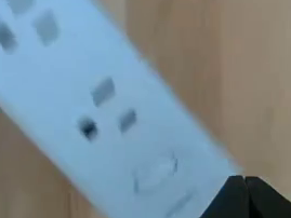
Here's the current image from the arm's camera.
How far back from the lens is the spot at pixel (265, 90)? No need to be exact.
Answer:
Estimated at 19 cm.
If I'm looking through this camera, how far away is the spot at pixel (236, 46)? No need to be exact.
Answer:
19 cm from the camera.
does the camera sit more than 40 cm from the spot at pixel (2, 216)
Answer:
Nope
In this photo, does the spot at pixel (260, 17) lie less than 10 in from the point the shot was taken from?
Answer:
Yep
